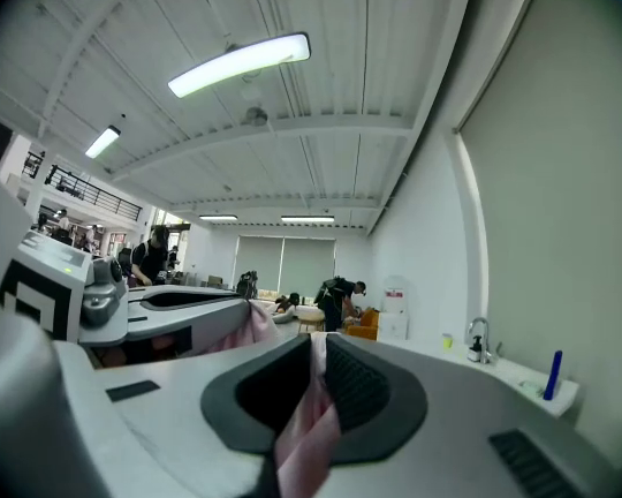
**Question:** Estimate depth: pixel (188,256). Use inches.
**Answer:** around 187.8 inches

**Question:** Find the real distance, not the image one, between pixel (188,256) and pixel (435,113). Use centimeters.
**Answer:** around 632.4 centimeters

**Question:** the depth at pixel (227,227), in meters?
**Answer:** around 4.732 meters

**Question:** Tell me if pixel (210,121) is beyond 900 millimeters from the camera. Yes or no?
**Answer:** yes

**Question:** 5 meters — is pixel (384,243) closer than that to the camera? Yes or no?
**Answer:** yes

